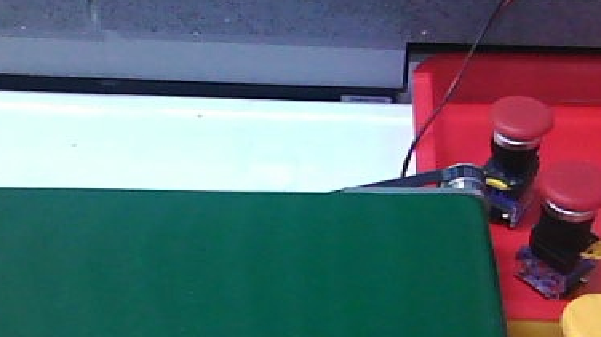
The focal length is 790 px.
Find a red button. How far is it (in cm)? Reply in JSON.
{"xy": [520, 118], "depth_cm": 45.5}
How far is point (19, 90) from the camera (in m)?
0.617
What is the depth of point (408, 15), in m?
0.538
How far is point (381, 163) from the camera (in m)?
0.549
